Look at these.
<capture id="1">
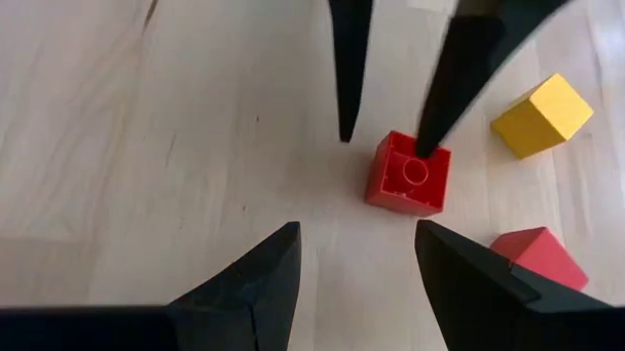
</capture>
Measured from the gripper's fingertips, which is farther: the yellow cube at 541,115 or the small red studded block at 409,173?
the yellow cube
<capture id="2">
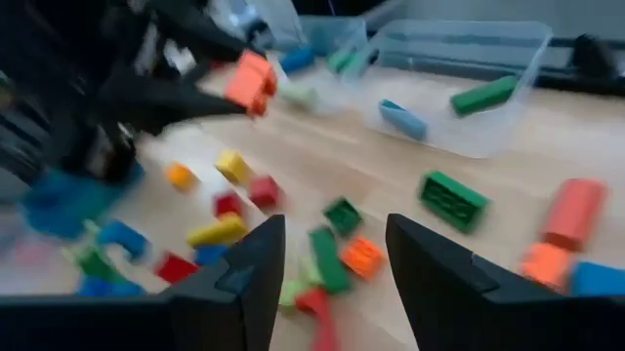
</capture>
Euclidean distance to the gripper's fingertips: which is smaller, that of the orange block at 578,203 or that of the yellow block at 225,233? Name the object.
the orange block
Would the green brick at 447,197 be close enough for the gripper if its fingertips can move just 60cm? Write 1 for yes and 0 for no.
1
